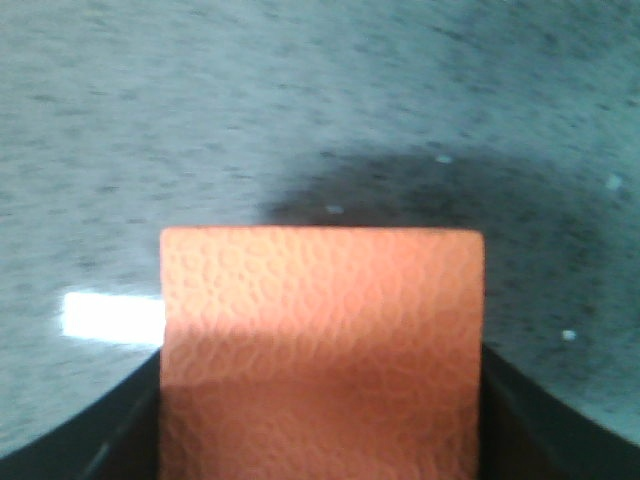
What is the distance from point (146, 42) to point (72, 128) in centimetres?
3.9

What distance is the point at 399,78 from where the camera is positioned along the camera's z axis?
0.528 ft

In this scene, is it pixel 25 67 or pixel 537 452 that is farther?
pixel 25 67

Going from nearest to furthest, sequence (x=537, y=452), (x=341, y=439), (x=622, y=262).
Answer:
(x=537, y=452)
(x=341, y=439)
(x=622, y=262)

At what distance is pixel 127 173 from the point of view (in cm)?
17.0

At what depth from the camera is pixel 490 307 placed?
162mm

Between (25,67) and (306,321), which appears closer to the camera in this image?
(306,321)

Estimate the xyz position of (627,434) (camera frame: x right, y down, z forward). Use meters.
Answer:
(0.101, 0.067, 0.162)

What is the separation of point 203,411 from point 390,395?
3.2 cm

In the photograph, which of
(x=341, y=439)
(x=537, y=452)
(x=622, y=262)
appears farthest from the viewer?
(x=622, y=262)

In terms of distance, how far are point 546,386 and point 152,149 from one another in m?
0.153

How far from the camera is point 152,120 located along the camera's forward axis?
168 millimetres

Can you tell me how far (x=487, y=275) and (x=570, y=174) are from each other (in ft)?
0.135

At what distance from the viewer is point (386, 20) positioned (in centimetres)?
16.0

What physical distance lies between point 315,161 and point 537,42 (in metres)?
0.079

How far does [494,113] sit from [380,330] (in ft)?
0.330

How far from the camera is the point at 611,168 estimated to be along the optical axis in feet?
0.516

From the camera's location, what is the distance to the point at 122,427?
0.073 metres

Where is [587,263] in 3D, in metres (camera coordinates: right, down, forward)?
(0.087, 0.011, 0.160)

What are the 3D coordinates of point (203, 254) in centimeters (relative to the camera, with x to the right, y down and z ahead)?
(-2.1, 0.5, 9.1)

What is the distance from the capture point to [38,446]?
0.069m

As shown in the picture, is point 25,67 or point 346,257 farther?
point 25,67

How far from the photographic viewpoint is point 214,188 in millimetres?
168
